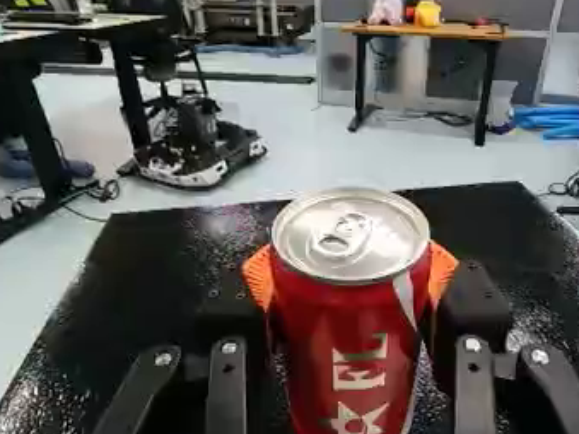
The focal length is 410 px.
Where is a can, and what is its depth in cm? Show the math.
Location: (349, 246)
Edge pixels: (277, 327), (417, 327)
Size in pixels = 417 - 277 = 140 px
Real size ≈ 5.0 cm
Depth = focal length * real size / size in pixels = 410 * 5.0 / 140 = 14.6 cm
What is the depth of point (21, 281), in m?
1.479
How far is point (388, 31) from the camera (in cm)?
241.2
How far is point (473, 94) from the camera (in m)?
3.076
